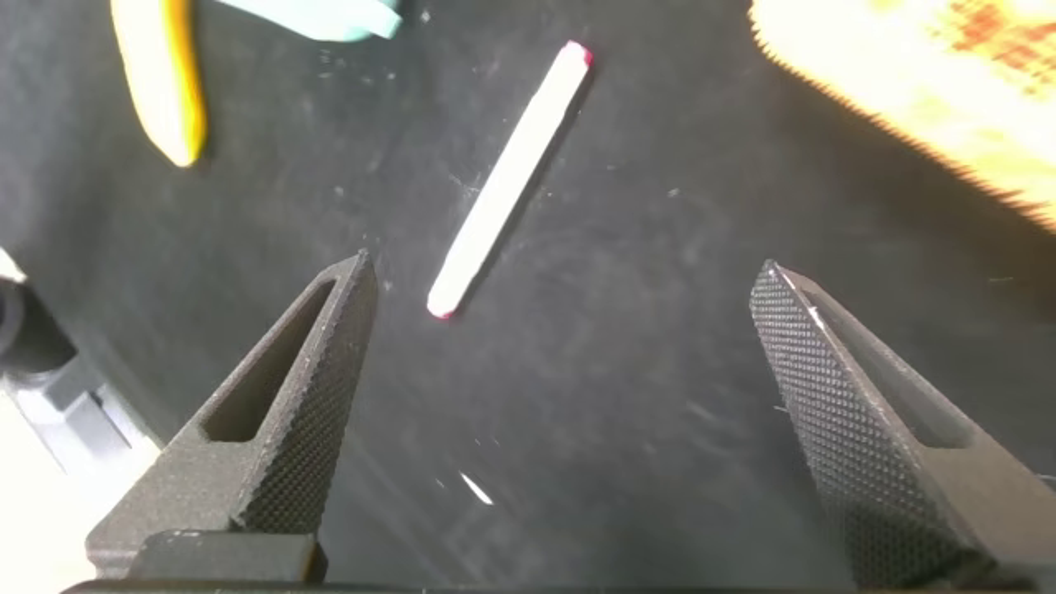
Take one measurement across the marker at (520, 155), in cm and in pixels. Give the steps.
Physical span ≈ 15.4 cm
Edge pixels: (434, 313), (581, 46)
Span in the image = √((581 − 434)² + (313 − 46)²) = 305 px
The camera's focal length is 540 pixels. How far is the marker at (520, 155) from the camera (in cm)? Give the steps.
Distance from the camera = focal length × physical span ÷ span in the image = 540 × 15.4 ÷ 305 = 27.3 cm
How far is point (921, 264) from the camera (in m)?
0.211
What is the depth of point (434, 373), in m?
0.311
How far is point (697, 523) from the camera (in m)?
0.258
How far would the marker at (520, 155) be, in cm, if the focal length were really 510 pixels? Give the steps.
Distance from the camera = focal length × physical span ÷ span in the image = 510 × 15.4 ÷ 305 = 25.8 cm
